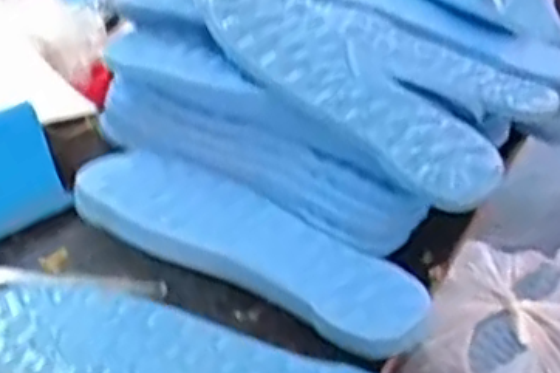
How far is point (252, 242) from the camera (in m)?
0.560
